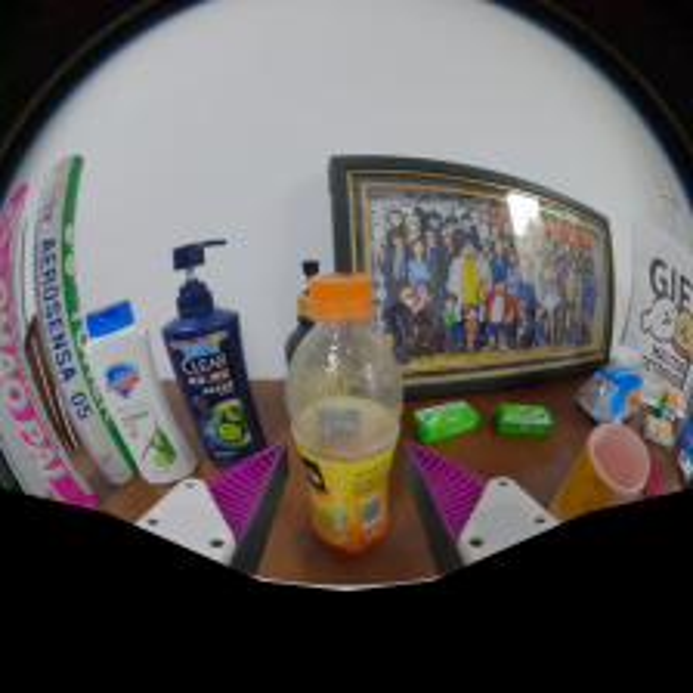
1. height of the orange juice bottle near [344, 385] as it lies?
210 millimetres
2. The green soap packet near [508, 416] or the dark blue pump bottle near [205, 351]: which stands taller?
the dark blue pump bottle
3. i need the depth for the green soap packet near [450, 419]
310 millimetres
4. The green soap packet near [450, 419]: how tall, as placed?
25 millimetres
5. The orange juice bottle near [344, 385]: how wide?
57 millimetres
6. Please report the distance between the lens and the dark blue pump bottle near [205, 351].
216 millimetres
